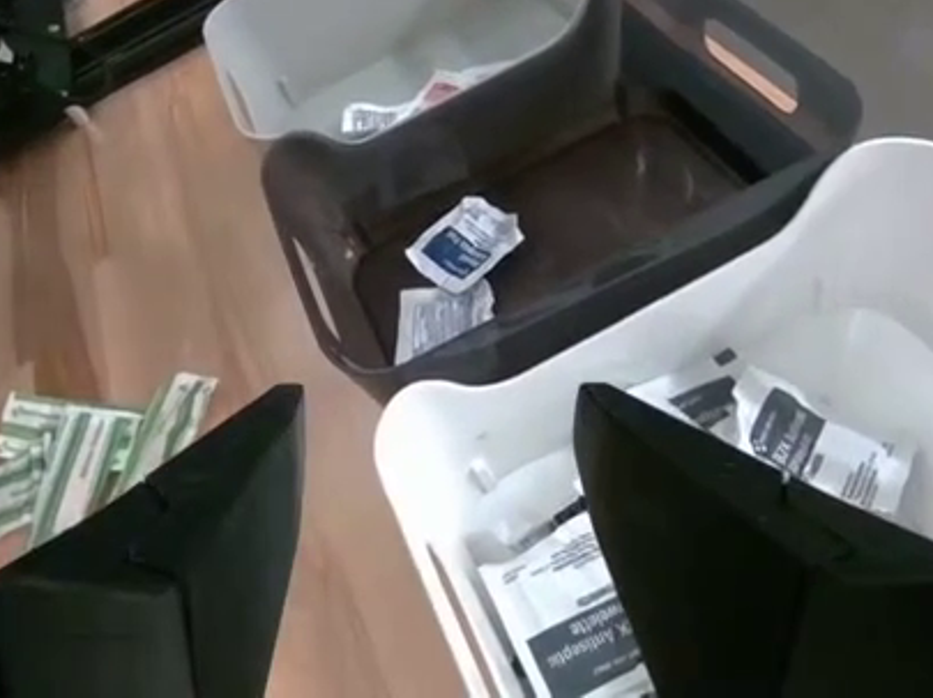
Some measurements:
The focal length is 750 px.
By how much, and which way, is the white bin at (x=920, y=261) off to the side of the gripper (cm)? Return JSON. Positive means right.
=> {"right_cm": 16.5}
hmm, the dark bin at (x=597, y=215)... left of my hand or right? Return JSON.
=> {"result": "right"}
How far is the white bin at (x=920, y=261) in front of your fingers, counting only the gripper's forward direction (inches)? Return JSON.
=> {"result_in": 5.2}
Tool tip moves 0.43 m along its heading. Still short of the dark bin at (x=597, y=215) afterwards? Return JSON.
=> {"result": false}
